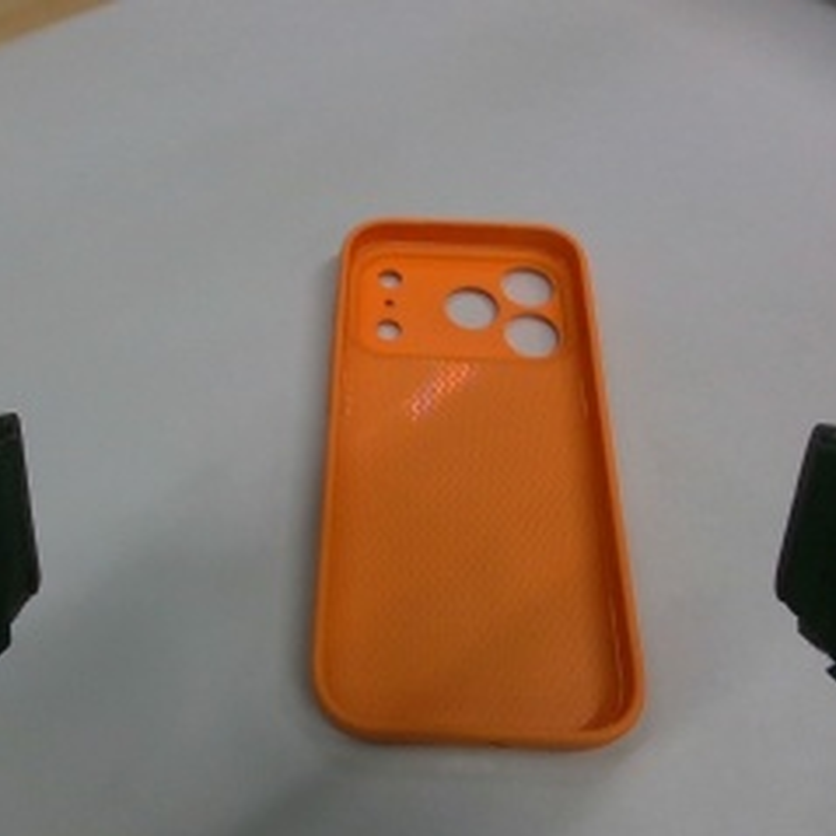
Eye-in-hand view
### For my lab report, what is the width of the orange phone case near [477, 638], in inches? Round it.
Approximately 3 inches

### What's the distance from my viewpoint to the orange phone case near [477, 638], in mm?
Approximately 180 millimetres

